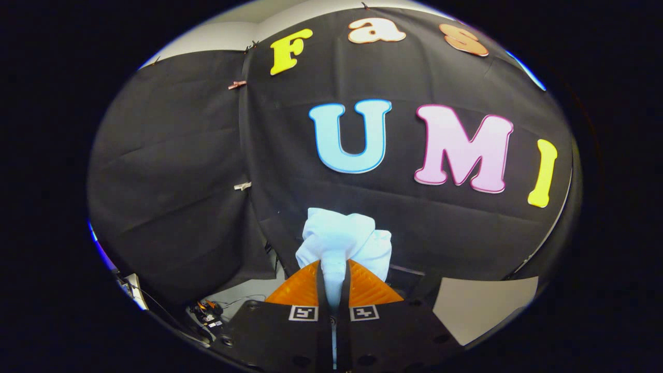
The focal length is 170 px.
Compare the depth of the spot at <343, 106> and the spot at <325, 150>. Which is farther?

The spot at <325, 150>.

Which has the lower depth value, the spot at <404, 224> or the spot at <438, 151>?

The spot at <438, 151>.

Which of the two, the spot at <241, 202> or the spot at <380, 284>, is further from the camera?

The spot at <241, 202>.

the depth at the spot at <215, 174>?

Roughly 77 cm.

